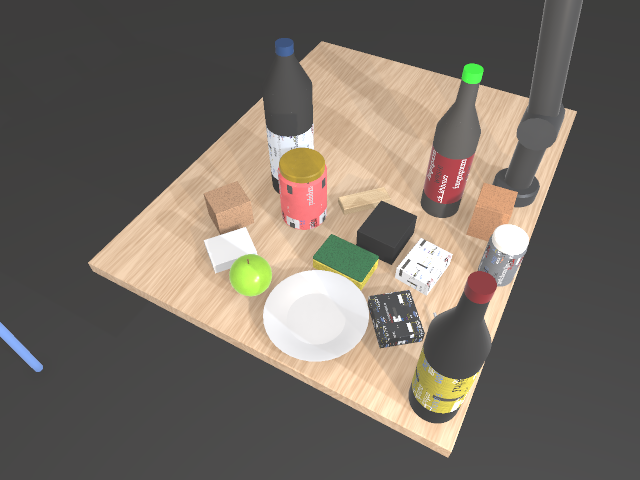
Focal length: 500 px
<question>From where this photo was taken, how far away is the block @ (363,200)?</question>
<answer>Estimated at 99.0 cm.</answer>
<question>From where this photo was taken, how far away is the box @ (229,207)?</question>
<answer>Estimated at 92.1 cm.</answer>
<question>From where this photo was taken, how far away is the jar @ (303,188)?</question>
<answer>Estimated at 87.4 cm.</answer>
